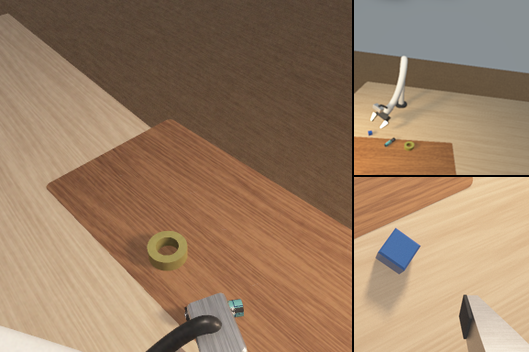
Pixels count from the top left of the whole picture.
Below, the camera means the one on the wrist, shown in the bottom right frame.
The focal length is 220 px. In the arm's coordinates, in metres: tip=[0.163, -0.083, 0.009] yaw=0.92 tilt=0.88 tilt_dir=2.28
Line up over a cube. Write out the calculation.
Cube: at (397, 251)
Going straight down, the gripper lands at: (380, 304)
Gap right in the picture ≈ 0.009 m
Gap up in the picture ≈ 0.037 m
Picture right, in the arm's axes = (cos(yaw), sin(yaw)) = (cos(0.92), sin(0.92)) = (0.606, 0.796)
Picture up, in the arm's axes = (-sin(yaw), cos(yaw)) = (-0.796, 0.606)
Move = gap right * picture right + gap up * picture up = 0.009 * (0.606, 0.796) + 0.037 * (-0.796, 0.606) = (-0.024, 0.030) m
New position = tip + move = (0.163, -0.083) + (-0.024, 0.030) = (0.139, -0.053) m
Length of the move = sqrt((-0.024)^2 + 0.030^2) = 0.038 m
Lined up before the move (within 0.02 m)? 0.038 >= 0.02, so no
